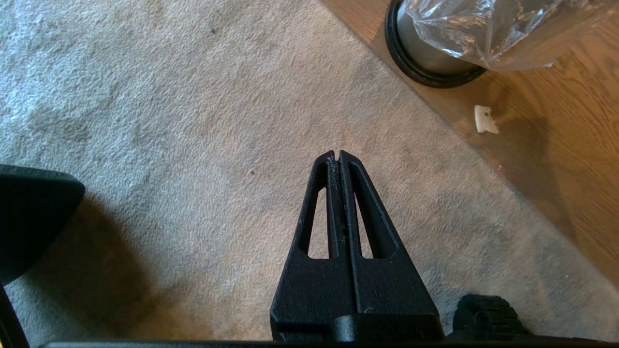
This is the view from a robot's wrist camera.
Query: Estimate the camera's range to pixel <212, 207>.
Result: Pixel <212, 207> sits about 62.3 centimetres away.
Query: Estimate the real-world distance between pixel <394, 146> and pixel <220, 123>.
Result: Looks like 34.3 centimetres.
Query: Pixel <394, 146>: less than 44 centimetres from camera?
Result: no
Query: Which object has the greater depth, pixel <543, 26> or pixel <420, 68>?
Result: It would be pixel <420, 68>.
